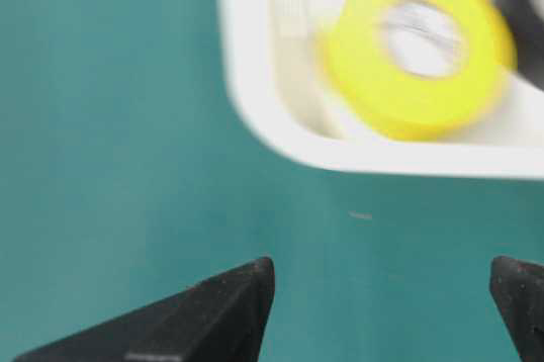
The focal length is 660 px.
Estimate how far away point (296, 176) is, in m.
0.262
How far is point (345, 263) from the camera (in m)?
0.257
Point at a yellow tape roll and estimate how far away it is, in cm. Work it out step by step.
Location: (402, 103)
Edges: (326, 70), (507, 70)
Span in the image = 507 - 326 = 181 px
True span ~ 7.5 cm
Depth = focal length * true span / span in the image = 660 * 7.5 / 181 = 27.3 cm
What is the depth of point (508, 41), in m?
0.286
